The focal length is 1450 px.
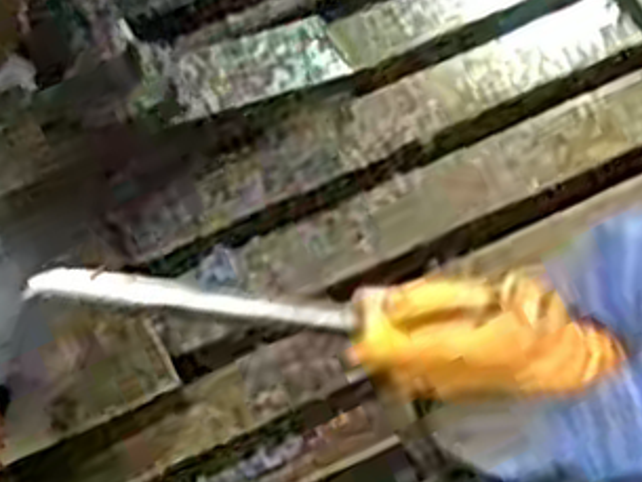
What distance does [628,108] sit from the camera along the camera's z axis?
62.0 cm

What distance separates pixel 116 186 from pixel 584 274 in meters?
0.273

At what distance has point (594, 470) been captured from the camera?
35.7 centimetres

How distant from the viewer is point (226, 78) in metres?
0.607

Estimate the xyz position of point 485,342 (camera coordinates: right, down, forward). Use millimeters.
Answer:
(39, 24, 341)

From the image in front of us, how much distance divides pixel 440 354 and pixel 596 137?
30.1cm

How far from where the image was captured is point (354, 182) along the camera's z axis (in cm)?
63.1

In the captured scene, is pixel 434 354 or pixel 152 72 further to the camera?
pixel 152 72

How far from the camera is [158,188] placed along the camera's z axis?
1.982 ft

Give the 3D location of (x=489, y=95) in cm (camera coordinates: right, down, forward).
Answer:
(7.5, -6.5, 64.2)

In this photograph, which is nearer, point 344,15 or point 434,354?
point 434,354

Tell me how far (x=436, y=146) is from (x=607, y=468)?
0.295 meters

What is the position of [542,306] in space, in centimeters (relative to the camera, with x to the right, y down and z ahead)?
(5.3, 1.6, 34.5)

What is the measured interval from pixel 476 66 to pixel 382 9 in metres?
0.066

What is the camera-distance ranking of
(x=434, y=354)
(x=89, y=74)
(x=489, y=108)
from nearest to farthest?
(x=434, y=354)
(x=89, y=74)
(x=489, y=108)

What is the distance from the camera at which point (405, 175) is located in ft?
2.025

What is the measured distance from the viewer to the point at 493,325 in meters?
0.341

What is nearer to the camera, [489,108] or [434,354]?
[434,354]

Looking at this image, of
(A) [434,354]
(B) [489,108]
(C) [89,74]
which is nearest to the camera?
(A) [434,354]

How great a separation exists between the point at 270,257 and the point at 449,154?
95 mm

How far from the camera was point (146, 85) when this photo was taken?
0.585 m

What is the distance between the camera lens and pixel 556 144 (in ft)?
2.029

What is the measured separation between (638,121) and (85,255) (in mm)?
242
